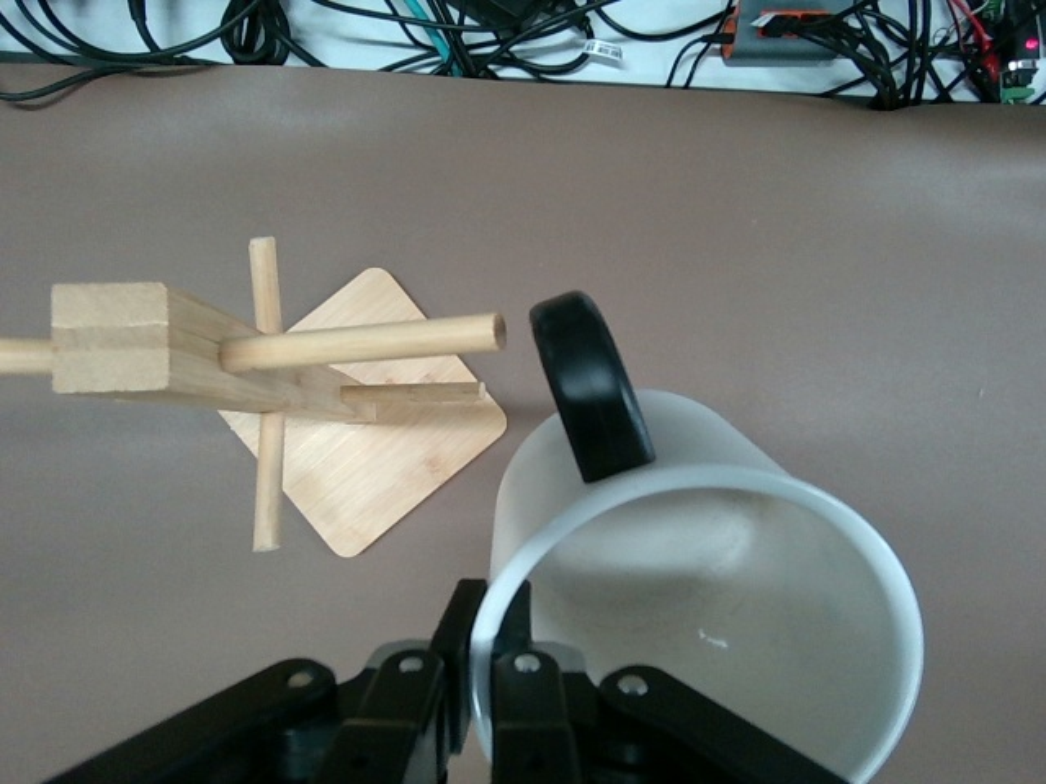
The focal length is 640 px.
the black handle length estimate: 4 cm.
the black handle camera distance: 13 cm.
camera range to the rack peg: 16 cm.
